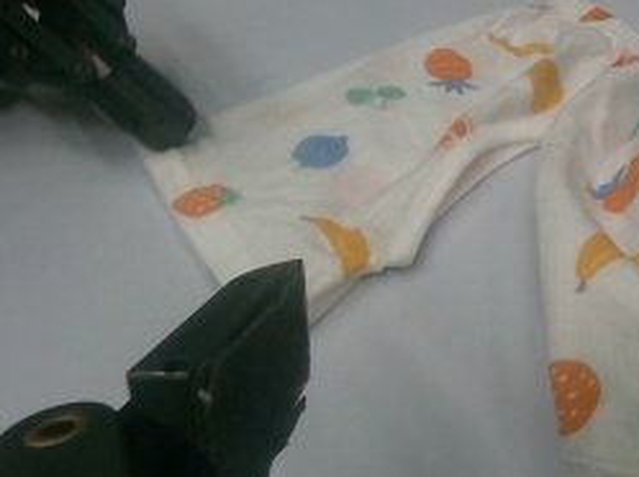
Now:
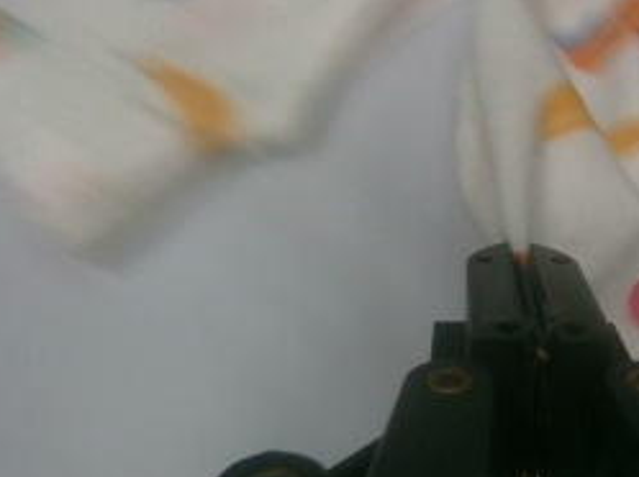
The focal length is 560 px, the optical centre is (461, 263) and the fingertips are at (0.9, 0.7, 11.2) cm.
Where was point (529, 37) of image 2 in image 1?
[568, 198]
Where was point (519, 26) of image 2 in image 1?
[561, 191]
